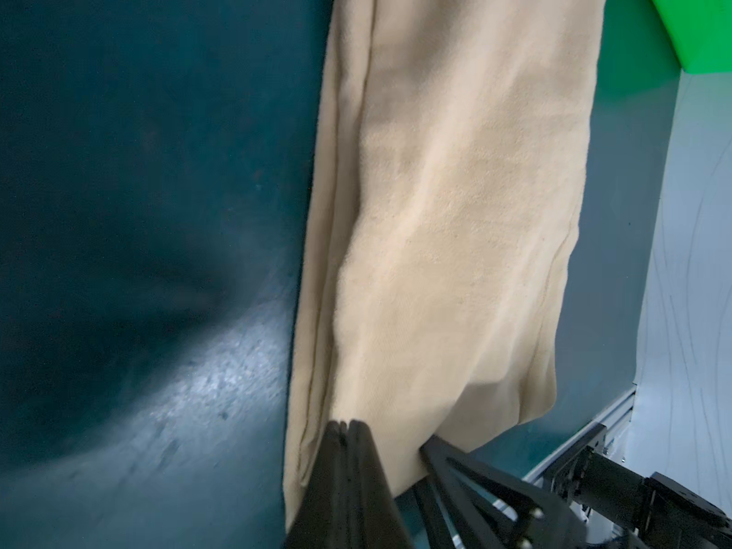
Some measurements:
### How far does the point at (67, 36) lie from the point of view of this shot?
around 7.9cm

### How far does the point at (516, 19) lie from the point of view of this shot?
around 14.7cm

### How far does the point at (707, 79) lie from the point of view of this shot?
around 49.5cm

### How far does the point at (4, 70) lie from the point of view of this shot?
around 7.3cm

### How far does the point at (582, 312) lie from the point of view of this shot?
around 36.7cm

### How far does the point at (508, 389) lie from the point of view of this shot?
around 24.6cm

### I'd like the distance from the camera to the point at (424, 231).
around 14.9cm

### If you stretched a string from the point at (424, 231) straight to the point at (516, 19), how long would it be?
around 10.3cm

